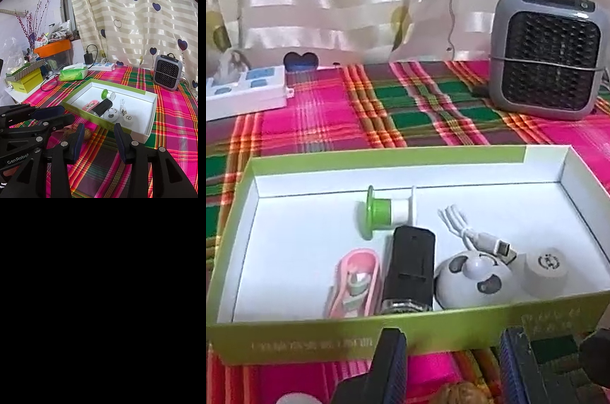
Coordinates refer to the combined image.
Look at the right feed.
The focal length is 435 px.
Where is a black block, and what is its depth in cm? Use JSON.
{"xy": [410, 270], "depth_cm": 23.0}
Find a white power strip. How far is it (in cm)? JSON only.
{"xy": [233, 97], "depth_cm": 39.9}
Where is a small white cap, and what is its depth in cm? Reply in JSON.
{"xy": [548, 270], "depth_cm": 24.0}
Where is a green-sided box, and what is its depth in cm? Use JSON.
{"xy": [452, 329], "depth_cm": 20.1}
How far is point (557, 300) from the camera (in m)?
0.20
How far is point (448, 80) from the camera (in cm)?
51.7
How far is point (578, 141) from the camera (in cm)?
41.5
